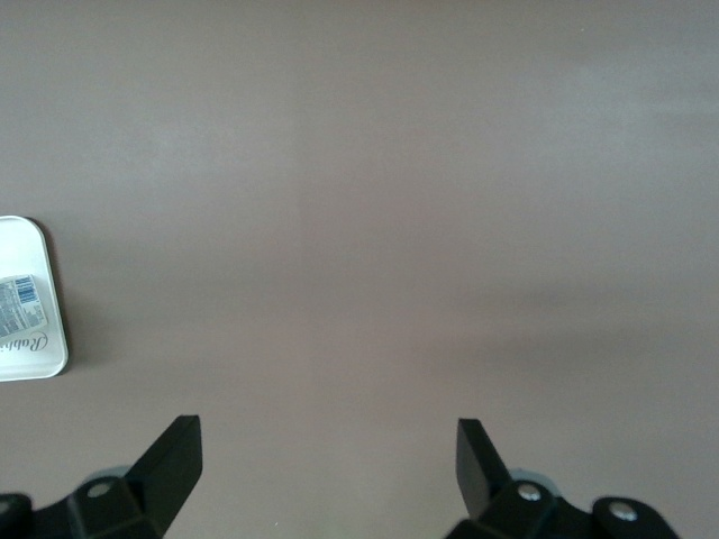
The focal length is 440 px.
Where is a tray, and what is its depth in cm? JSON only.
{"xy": [24, 241], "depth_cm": 55.9}
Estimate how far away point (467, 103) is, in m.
0.542
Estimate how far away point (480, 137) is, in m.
0.548
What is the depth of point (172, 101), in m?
0.541
